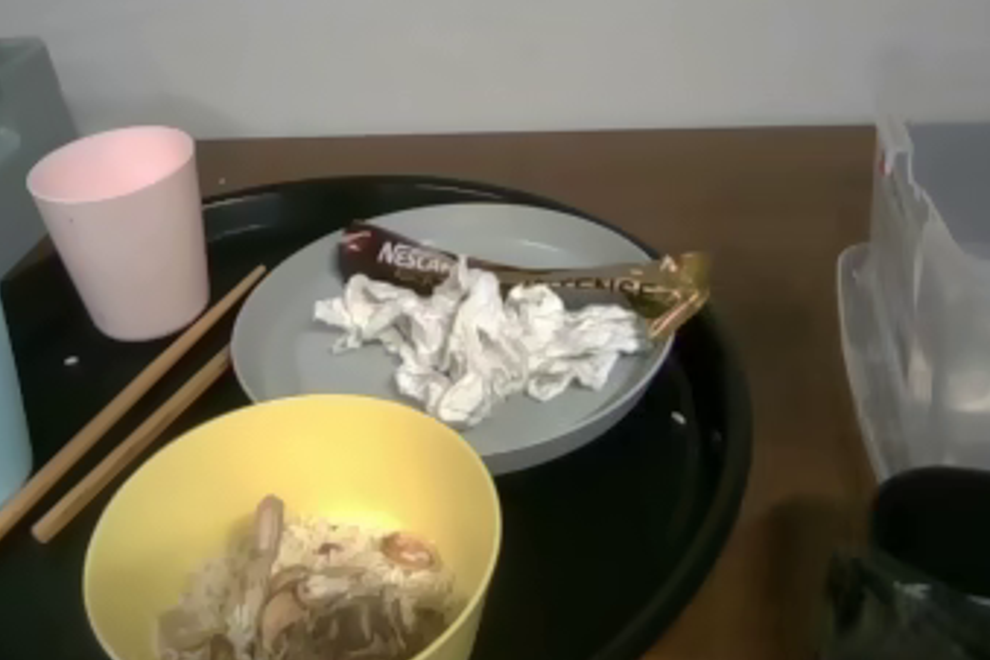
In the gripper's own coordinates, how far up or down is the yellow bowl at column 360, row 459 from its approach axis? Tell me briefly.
You'd move 13.1 centimetres down.
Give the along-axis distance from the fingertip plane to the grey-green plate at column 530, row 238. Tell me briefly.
About 35.2 centimetres.
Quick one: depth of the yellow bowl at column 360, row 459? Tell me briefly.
Approximately 32.3 centimetres.
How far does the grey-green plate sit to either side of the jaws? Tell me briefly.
Approximately 8.2 centimetres right.
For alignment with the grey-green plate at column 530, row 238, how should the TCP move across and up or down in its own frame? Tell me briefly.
The gripper should go 8.2 centimetres right and 12.1 centimetres down.
